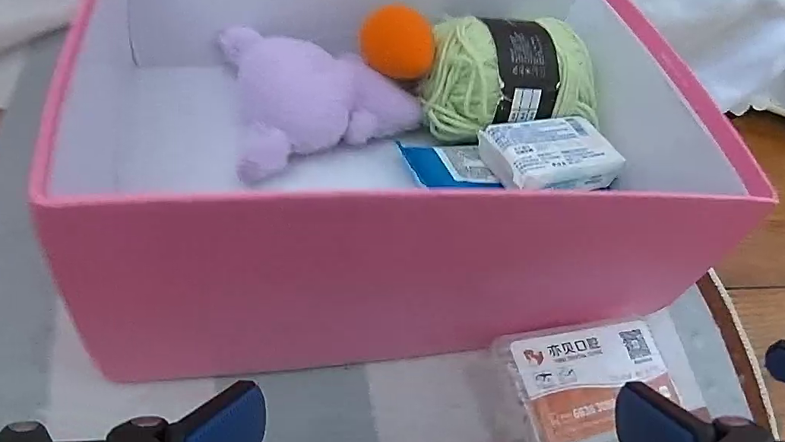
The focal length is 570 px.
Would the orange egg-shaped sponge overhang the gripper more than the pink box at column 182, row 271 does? no
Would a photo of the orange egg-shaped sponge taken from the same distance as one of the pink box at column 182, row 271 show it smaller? yes
